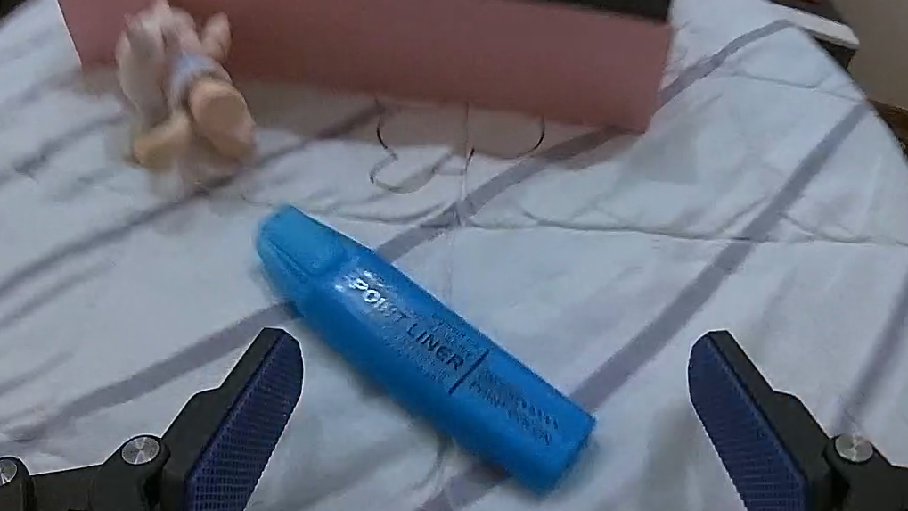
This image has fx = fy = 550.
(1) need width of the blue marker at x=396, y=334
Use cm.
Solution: approximately 2.4 cm
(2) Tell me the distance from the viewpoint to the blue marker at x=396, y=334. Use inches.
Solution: approximately 4.8 in
